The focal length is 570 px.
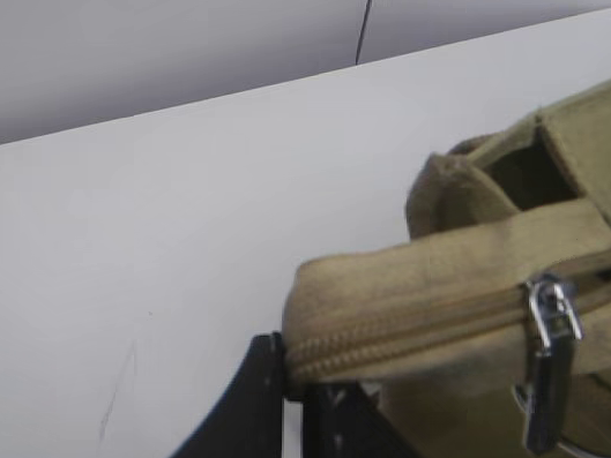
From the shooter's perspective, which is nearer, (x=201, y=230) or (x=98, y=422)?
(x=98, y=422)

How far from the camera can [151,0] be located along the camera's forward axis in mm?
429

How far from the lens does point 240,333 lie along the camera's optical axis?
1.020 ft

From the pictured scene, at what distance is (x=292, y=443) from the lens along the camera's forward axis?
11.3 centimetres

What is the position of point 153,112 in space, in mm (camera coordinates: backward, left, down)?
(-445, 120, -92)

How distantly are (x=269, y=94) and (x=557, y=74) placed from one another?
292 mm

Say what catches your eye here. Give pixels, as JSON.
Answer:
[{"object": "zipper", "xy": [409, 333]}]

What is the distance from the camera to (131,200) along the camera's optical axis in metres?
0.373

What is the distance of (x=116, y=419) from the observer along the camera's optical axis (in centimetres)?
26.9

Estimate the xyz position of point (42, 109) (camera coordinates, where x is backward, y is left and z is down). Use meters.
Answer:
(-0.430, 0.202, -0.092)

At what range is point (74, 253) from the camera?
1.102ft

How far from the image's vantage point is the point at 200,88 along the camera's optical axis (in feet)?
1.660

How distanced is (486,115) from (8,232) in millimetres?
386

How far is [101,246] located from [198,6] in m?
0.224

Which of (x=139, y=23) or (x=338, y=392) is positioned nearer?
(x=338, y=392)

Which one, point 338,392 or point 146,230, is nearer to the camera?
point 338,392

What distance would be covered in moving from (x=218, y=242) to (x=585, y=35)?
20.28 inches

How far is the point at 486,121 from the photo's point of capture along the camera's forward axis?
0.494 m
